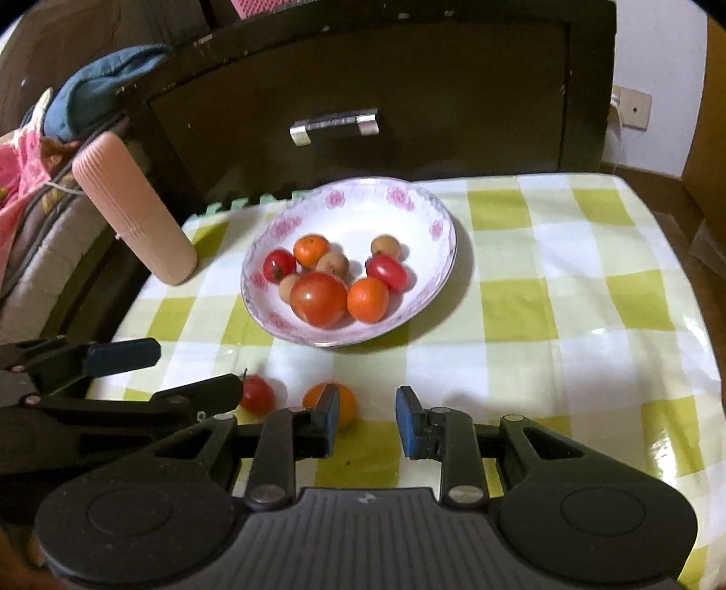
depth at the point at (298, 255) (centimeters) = 28.7
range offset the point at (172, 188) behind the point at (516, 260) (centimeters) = 14.4
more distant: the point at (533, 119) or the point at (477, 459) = point at (533, 119)
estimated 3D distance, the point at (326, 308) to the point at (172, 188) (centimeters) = 35.2
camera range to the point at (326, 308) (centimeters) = 24.0
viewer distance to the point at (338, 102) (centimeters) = 28.5
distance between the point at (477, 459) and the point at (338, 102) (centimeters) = 32.9
